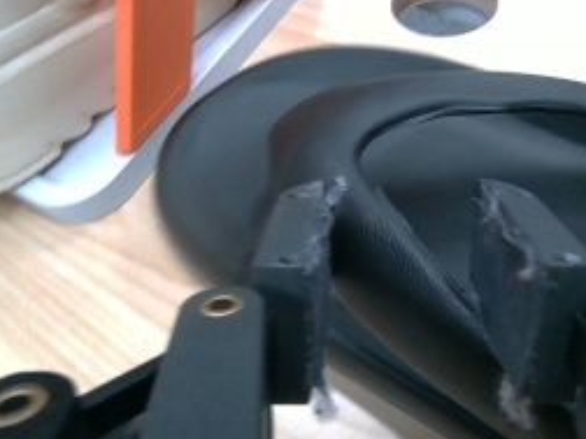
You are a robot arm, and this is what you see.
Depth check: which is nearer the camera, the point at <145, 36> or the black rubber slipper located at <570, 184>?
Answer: black rubber slipper located at <570, 184>
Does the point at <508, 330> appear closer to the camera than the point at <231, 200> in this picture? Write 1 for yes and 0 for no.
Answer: 1
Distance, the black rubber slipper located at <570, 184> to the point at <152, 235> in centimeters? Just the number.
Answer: 14.6
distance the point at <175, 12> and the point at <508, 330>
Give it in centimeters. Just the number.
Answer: 16.4
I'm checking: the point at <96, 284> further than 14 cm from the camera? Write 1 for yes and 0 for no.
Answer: 1
